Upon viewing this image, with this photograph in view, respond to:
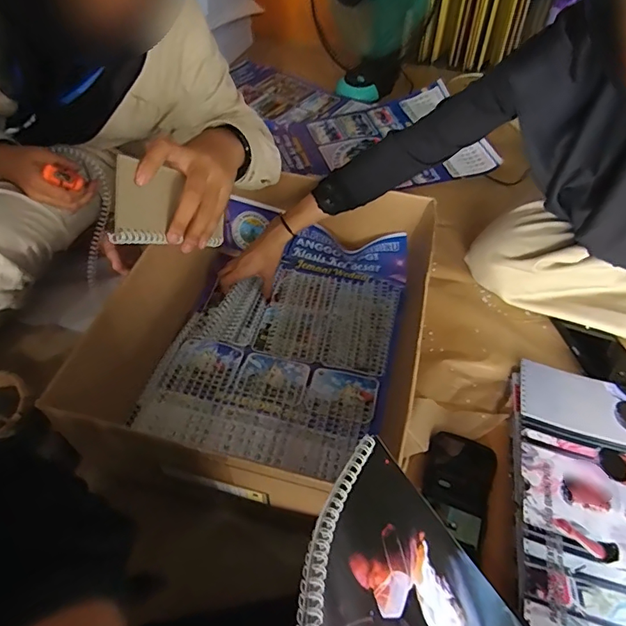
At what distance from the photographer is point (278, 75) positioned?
49.80 inches

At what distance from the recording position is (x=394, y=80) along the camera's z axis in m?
1.313

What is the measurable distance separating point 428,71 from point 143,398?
1290 millimetres

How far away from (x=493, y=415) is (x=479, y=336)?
0.131 meters

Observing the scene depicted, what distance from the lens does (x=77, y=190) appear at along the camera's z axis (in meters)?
0.632

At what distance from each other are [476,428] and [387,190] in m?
0.358

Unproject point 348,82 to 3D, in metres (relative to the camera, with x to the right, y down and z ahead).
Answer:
(0.093, -0.607, 1.226)

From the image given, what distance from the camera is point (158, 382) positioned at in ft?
2.075

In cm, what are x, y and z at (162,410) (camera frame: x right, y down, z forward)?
(-19.5, 12.7, 60.4)

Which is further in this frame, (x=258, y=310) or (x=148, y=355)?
(x=258, y=310)

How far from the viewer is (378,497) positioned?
33.1 centimetres

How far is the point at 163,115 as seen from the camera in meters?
0.748

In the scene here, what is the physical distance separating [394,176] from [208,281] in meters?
0.334

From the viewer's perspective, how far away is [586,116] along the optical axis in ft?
1.905

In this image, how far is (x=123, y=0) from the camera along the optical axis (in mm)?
571

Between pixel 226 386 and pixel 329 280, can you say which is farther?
pixel 329 280

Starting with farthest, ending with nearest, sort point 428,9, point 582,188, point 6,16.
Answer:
point 428,9 → point 582,188 → point 6,16

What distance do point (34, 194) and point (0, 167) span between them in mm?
66

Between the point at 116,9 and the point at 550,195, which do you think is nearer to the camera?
the point at 116,9

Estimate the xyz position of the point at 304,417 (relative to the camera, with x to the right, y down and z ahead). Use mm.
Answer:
(-11, 139, 617)

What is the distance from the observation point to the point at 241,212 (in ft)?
2.535

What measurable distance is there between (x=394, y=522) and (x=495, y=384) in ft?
1.338

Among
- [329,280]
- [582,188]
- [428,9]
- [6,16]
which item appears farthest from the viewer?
[428,9]
